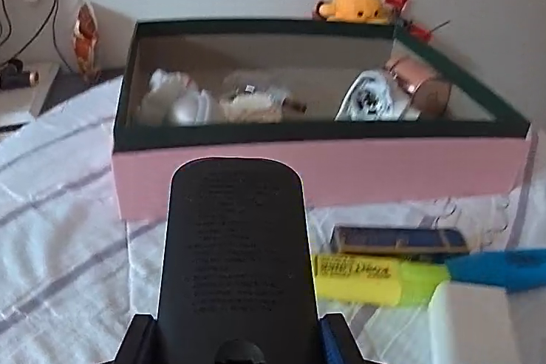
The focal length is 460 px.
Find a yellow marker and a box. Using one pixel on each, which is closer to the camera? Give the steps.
Yellow marker: at (382, 281), depth ≈ 21.4 cm
Box: at (472, 151), depth ≈ 27.2 cm
Compare the depths: 21.4 < 27.2
Answer: yellow marker
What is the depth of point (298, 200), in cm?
14.6
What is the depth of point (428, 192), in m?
0.287
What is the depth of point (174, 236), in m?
0.134
